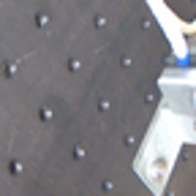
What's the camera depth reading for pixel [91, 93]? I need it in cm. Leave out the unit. 15.7
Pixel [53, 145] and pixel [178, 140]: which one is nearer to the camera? pixel [53, 145]
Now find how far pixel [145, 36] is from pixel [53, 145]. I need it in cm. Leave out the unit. 7.8
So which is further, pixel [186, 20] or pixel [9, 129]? pixel [186, 20]
